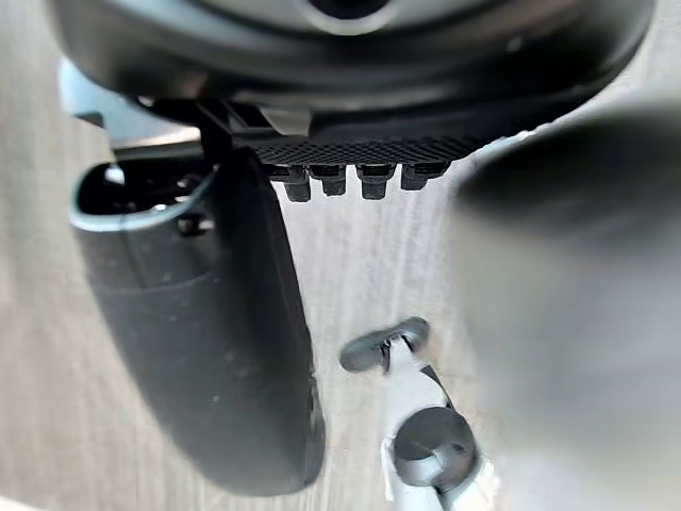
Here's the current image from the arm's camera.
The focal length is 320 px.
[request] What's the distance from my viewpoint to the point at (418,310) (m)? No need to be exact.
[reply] Approximately 0.65 m
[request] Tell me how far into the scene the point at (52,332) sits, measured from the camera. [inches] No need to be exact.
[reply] Approximately 29 in
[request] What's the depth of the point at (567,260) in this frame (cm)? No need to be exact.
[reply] Approximately 13 cm
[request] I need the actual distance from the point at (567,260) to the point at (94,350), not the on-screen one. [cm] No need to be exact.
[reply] Approximately 94 cm
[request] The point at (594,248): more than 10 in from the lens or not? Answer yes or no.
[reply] No
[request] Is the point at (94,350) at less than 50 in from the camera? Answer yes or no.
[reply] Yes
